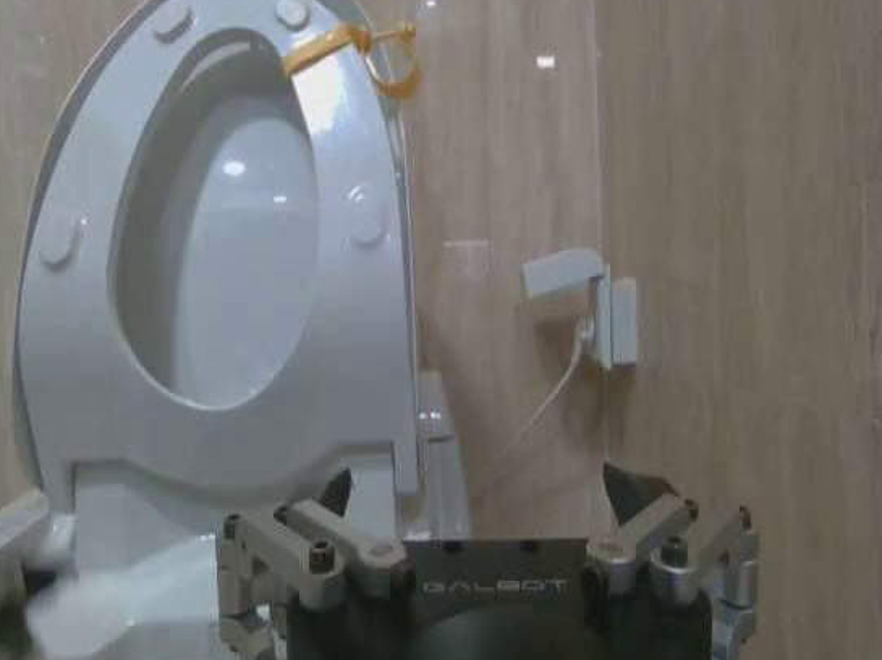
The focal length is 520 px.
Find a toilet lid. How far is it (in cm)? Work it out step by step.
Pixel: (216, 338)
Edge pixels: (30, 236), (407, 220)
Size in pixels = √((407 - 30)² + (236 - 220)²) = 377 px
Physical size ≈ 35.9 cm
Distance from the camera = focal length × physical size / size in pixels = 520 × 35.9 / 377 = 49.5 cm
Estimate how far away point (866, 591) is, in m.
0.32
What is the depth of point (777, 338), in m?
0.40
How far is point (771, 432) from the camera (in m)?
0.41
